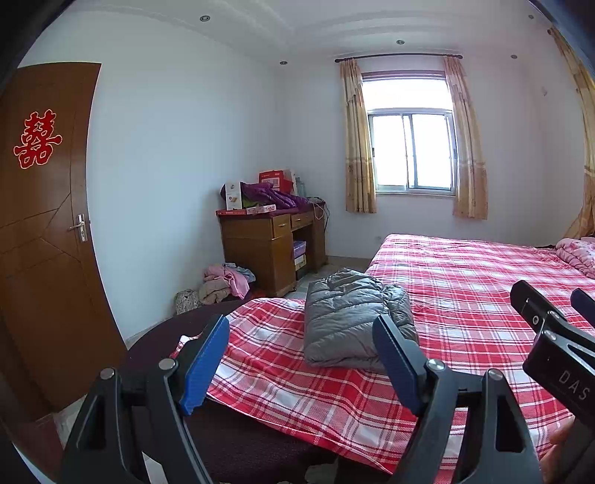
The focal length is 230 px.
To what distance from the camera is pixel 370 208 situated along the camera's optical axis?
2454mm

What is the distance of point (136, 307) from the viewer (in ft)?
4.364

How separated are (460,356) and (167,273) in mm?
1818

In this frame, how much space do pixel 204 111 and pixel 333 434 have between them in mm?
2289

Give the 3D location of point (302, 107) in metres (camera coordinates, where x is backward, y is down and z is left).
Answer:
(-2.571, -1.984, -0.050)

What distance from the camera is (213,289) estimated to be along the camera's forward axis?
5.497 feet

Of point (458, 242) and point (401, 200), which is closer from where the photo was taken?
point (458, 242)

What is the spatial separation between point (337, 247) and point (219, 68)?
2530 millimetres

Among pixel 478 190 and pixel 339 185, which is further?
pixel 339 185

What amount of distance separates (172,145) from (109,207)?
70.8 cm

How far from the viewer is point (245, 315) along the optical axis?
631 millimetres

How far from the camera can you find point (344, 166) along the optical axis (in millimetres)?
2556

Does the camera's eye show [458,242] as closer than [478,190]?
Yes

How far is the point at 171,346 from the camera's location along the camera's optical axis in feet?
1.630

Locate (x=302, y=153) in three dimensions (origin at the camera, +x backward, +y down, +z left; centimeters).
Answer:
(-274.3, -133.6, -4.4)

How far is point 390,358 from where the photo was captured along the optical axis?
9.2cm

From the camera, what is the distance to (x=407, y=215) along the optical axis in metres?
2.365

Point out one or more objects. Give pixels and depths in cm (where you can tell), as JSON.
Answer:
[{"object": "grey padded jacket", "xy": [350, 320], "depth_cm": 44.6}, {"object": "red plaid bed sheet", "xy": [465, 298], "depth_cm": 63.6}, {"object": "curtained window", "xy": [409, 149]}, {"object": "brown door", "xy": [45, 223]}, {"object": "wooden desk", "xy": [268, 242], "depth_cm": 183.6}]
